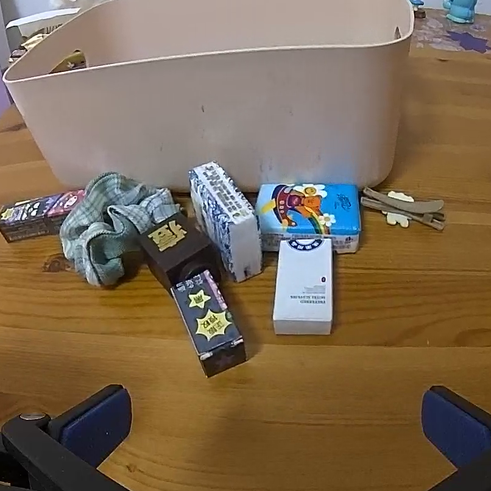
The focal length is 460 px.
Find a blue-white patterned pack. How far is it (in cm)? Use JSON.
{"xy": [223, 212], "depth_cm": 25.2}
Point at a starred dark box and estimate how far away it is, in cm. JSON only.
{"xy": [219, 345], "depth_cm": 22.4}
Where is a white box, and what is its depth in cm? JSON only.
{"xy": [304, 276], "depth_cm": 25.8}
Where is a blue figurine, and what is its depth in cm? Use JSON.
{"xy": [460, 3], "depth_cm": 54.9}
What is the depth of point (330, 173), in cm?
29.9
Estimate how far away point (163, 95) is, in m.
0.255
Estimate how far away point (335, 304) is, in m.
0.262
